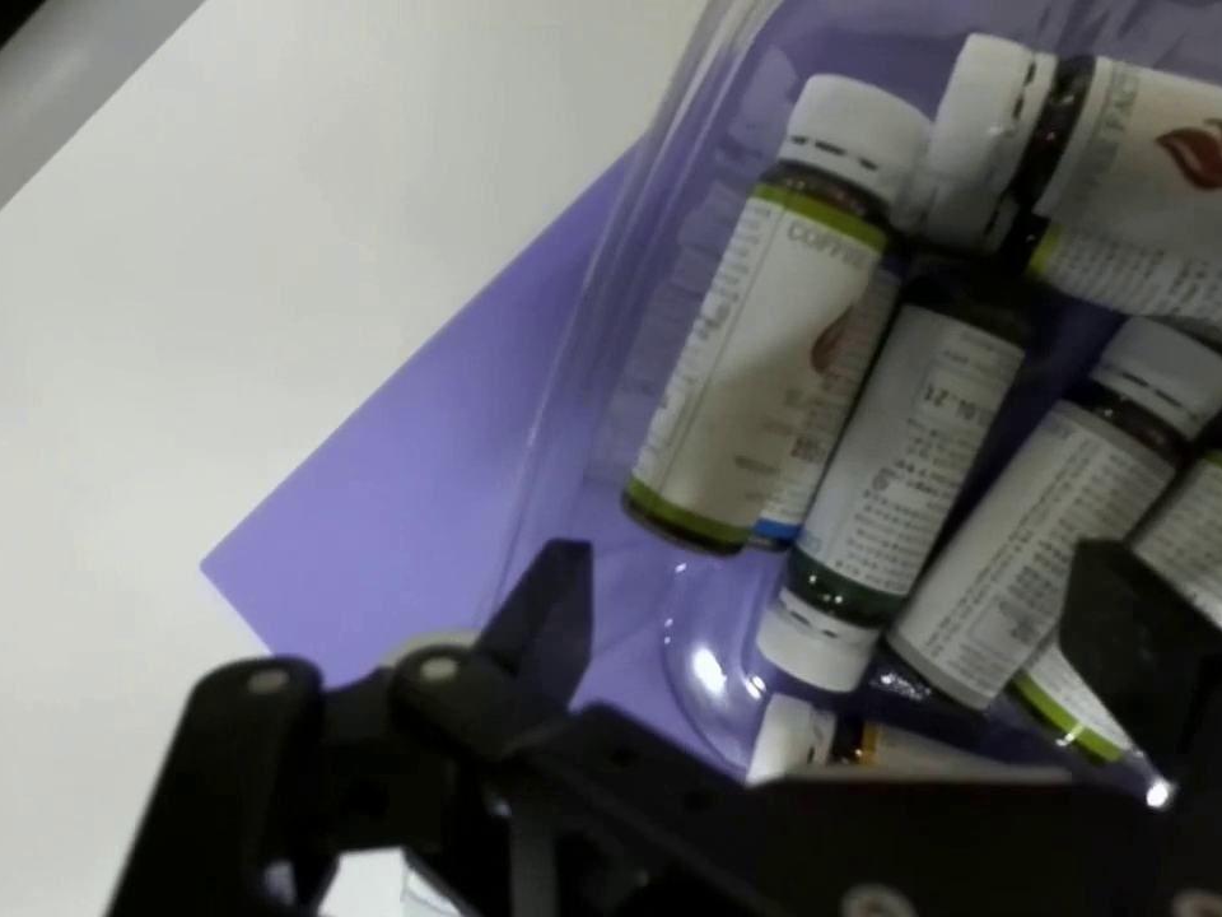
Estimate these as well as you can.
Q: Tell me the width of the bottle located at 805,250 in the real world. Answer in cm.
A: 2.4 centimetres.
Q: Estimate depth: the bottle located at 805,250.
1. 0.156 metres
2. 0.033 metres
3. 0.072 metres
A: 1
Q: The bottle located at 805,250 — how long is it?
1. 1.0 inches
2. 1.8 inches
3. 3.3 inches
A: 3
